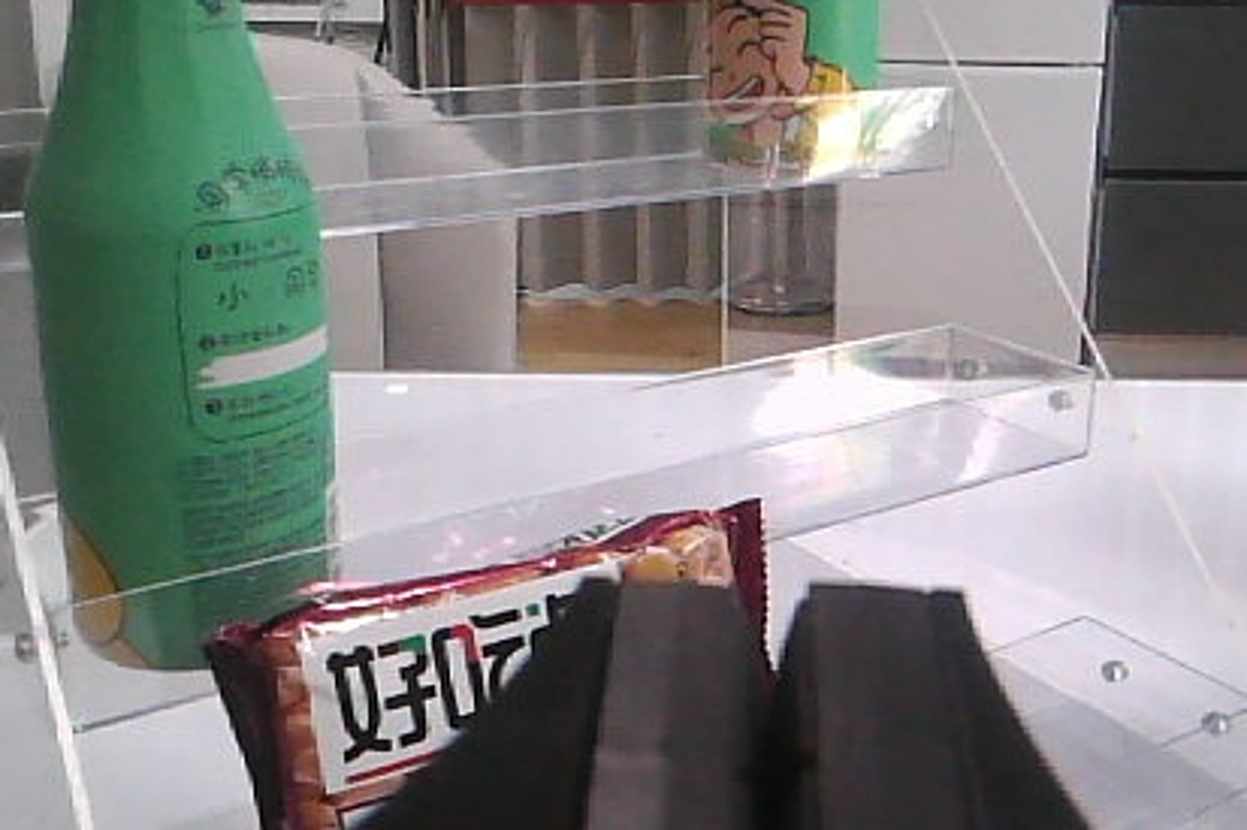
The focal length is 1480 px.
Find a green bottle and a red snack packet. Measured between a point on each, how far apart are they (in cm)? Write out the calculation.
Green bottle: at (170, 200), depth ≈ 33.5 cm
Red snack packet: at (342, 689), depth ≈ 33.2 cm
Offset across the image ≈ 11.6 cm
Depth offset = 33.5 − 33.2 = 0.3 cm
Distance = √(offset across the image² + depth offset²) = √(11.6² + 0.3²) = 11.6 cm
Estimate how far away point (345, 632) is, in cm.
33.4
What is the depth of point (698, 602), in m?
0.11
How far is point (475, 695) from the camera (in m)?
0.35
